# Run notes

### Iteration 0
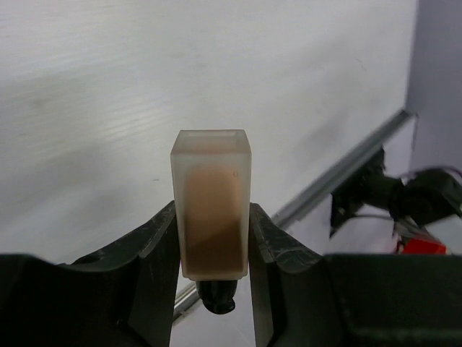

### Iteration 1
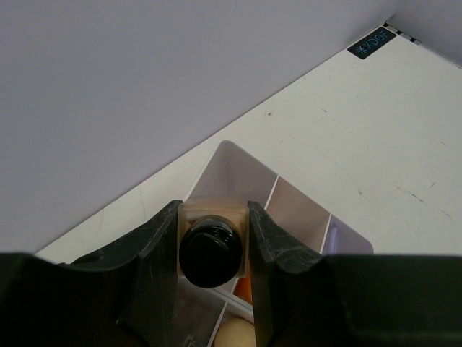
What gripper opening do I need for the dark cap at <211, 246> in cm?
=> 2.6 cm
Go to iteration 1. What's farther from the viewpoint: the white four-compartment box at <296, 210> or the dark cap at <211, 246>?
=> the white four-compartment box
